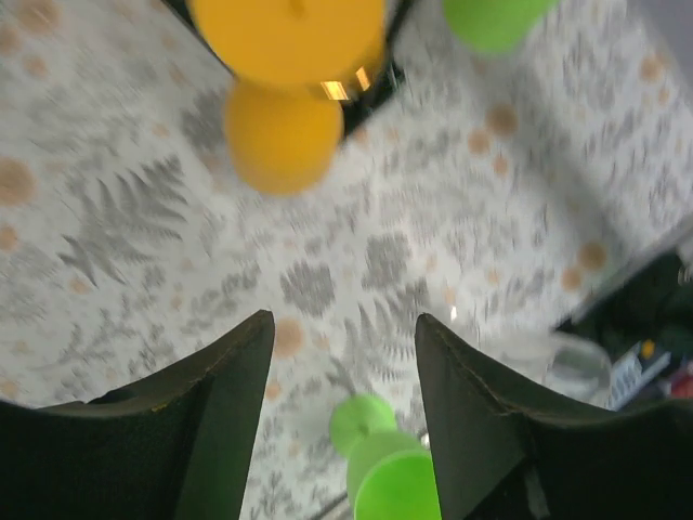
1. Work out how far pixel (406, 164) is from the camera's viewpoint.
19.0 in from the camera.
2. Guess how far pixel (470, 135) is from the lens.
19.5 in from the camera.
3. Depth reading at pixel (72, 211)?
I'd estimate 16.6 in.
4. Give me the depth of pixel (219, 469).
Its depth is about 3.5 in.
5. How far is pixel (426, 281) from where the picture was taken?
Depth: 19.1 in.
